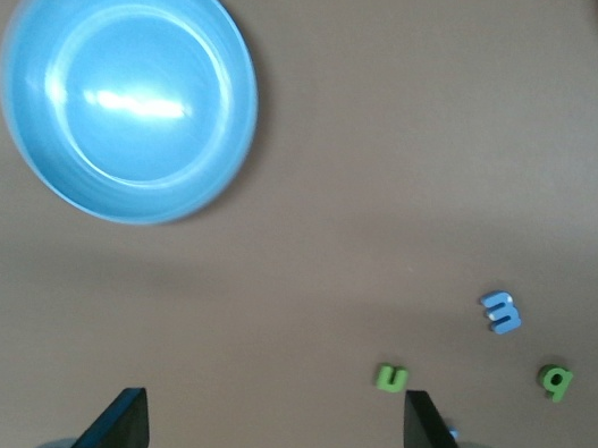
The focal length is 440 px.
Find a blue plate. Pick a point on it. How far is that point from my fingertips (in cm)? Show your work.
Where the fingertips would meet: pixel (275, 415), depth ≈ 16.4 cm
Blue plate: pixel (129, 84), depth ≈ 35.5 cm
Forward = object depth − fingertip depth = 35.5 − 16.4 = 19.1 cm
Right of the fingertips ≈ -13.0 cm
Down from the fingertips ≈ -19.6 cm
Distance = √(forward² + right² + down²) = √(19.1² + (-13.0)² + (-19.6)²) = 30.3 cm
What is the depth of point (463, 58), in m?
0.352
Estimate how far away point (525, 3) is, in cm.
34.4
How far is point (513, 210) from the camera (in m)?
0.374
